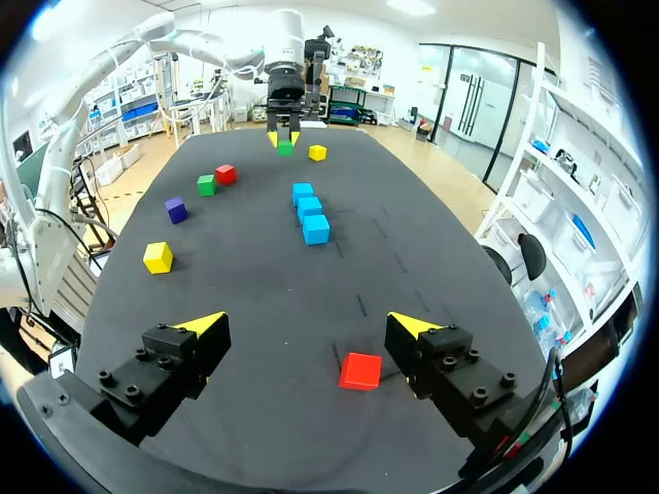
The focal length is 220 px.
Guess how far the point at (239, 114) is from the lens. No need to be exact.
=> 129 inches.
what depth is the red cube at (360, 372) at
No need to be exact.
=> 6 inches.
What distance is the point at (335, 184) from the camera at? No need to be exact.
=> 17 inches.
